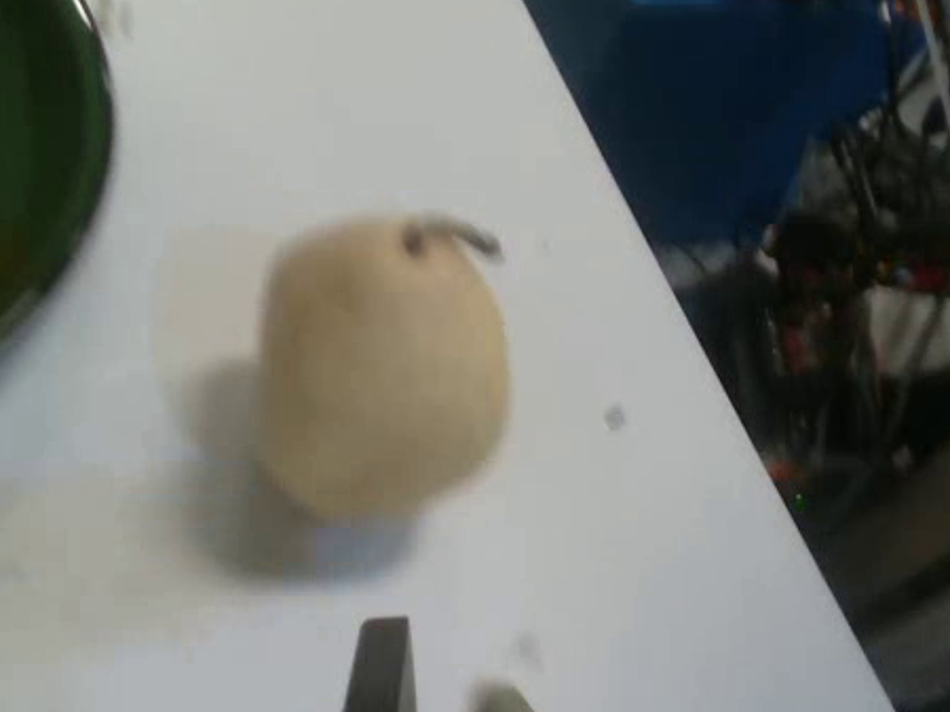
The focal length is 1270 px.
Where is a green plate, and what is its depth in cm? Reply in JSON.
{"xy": [30, 174], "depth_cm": 36.5}
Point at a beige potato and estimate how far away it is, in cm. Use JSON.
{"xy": [385, 370], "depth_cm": 30.1}
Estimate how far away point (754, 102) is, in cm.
104.2
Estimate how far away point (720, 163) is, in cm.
110.7
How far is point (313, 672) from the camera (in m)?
0.341
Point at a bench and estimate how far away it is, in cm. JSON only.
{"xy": [410, 132], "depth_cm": 44.1}
